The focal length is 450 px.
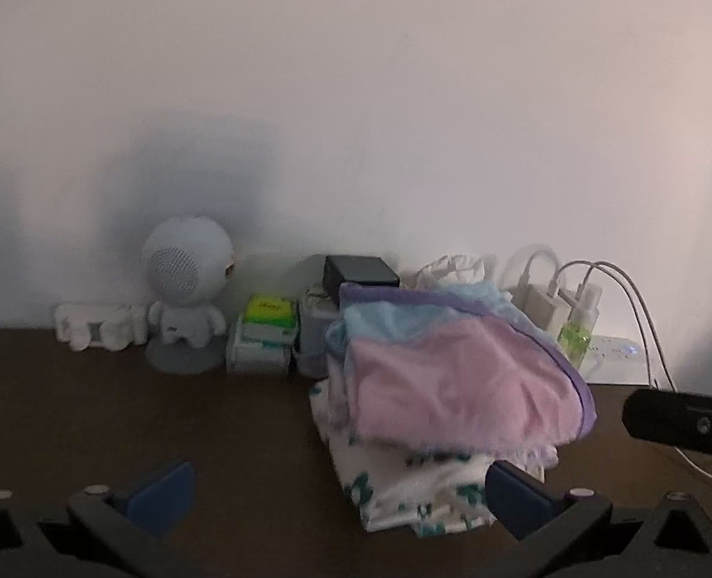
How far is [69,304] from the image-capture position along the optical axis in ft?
1.332

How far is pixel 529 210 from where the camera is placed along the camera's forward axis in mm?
449

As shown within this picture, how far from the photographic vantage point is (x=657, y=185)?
45.1 cm

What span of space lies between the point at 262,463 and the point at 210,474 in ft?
0.125

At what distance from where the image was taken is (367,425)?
0.214 m

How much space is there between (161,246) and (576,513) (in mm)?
357

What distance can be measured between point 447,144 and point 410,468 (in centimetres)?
30.0

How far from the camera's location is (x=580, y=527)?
0.072m

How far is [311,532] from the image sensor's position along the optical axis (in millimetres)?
246

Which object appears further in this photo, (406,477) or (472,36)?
(472,36)

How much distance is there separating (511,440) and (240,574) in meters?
0.174

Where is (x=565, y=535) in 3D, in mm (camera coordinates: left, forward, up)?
(-41, 70, -45)

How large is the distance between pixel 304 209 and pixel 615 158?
34.9cm

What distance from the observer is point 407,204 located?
431 mm

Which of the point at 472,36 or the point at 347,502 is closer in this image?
the point at 347,502

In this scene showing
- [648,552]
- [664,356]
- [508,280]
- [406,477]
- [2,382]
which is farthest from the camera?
[664,356]

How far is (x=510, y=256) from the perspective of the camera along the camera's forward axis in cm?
46.8

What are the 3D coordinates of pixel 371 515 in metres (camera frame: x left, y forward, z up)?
(-0.010, 0.246, -0.136)

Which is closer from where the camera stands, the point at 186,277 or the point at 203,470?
the point at 203,470

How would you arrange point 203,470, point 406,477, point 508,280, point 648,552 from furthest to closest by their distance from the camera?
1. point 508,280
2. point 203,470
3. point 406,477
4. point 648,552

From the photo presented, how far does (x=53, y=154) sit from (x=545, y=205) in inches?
19.86

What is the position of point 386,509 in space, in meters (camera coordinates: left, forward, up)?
(-0.019, 0.250, -0.134)

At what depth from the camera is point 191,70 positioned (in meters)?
0.352
